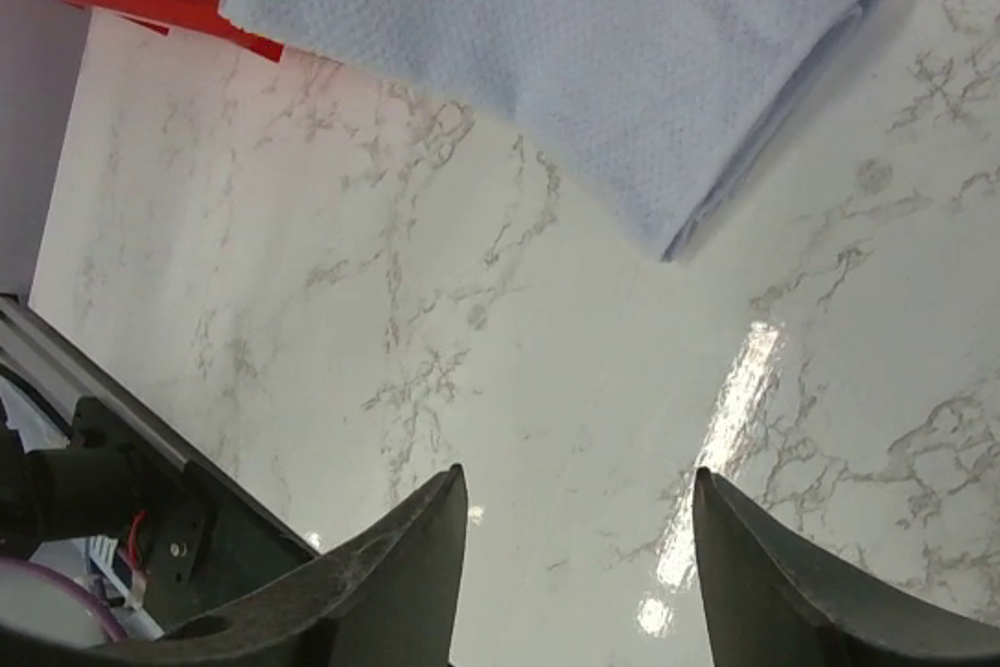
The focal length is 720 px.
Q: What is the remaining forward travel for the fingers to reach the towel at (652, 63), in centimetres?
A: 21.6 cm along the approach axis.
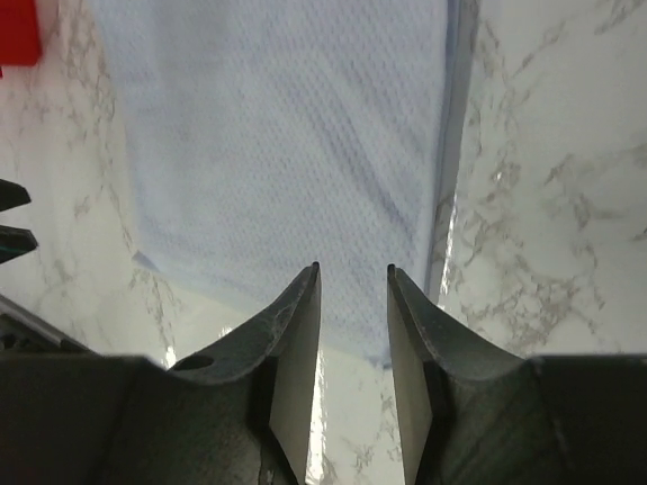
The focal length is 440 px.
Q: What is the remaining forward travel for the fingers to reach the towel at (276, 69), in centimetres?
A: 13.3 cm along the approach axis.
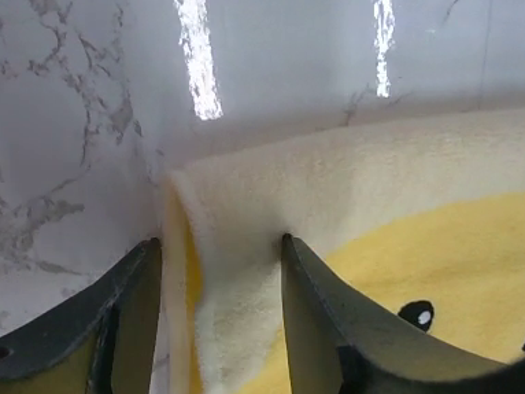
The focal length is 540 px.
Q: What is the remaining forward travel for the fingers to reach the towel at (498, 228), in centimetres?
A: 2.6 cm along the approach axis.
